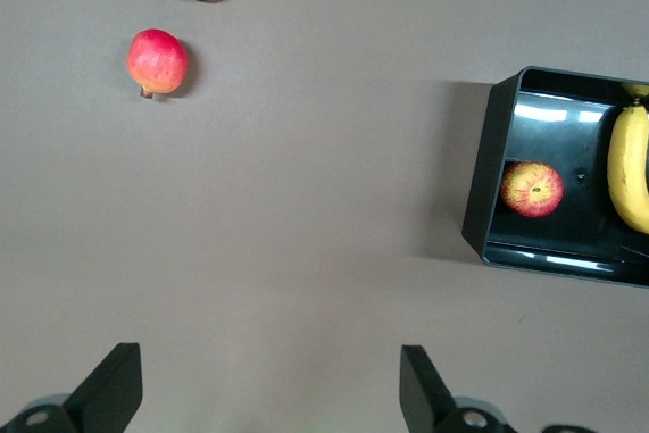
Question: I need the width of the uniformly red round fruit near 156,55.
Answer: 75 millimetres.

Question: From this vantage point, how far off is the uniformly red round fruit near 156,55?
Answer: 542 millimetres.

